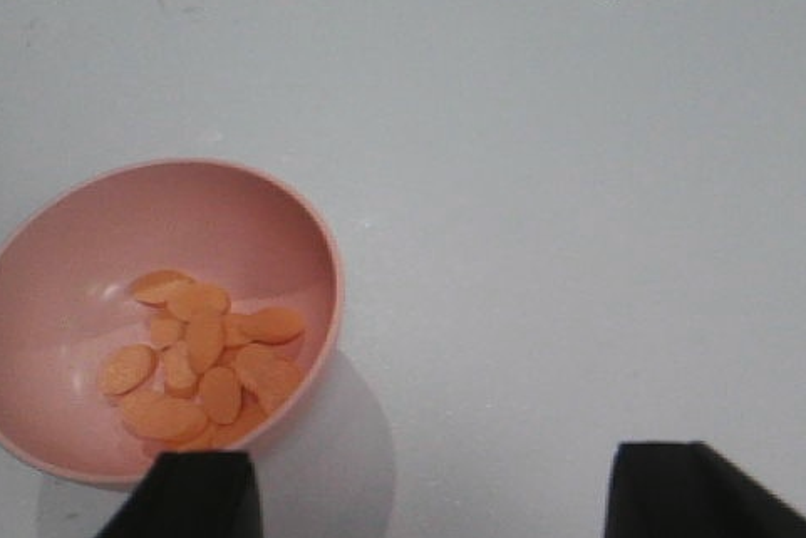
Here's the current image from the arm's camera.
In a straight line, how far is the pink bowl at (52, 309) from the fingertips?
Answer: approx 26 centimeters
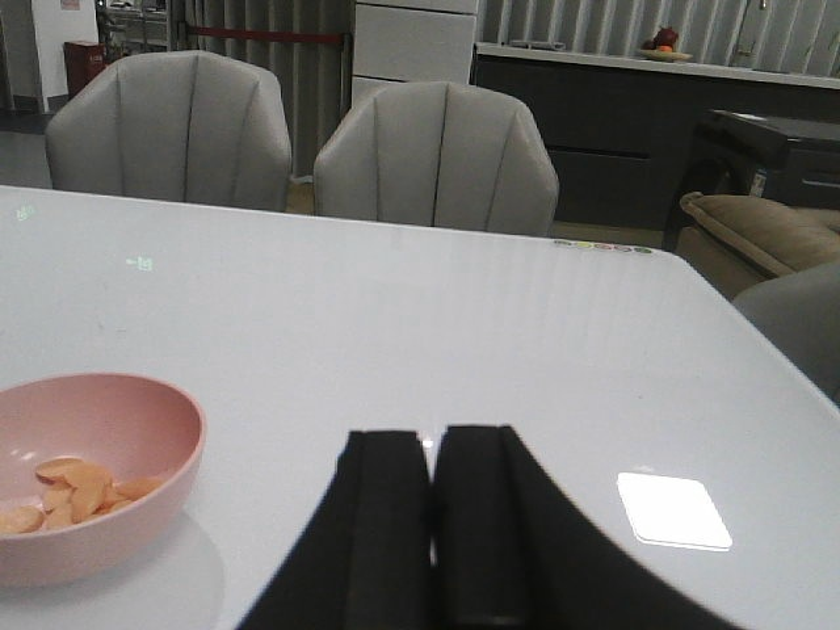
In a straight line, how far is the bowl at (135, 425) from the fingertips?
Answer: approx 31 centimeters
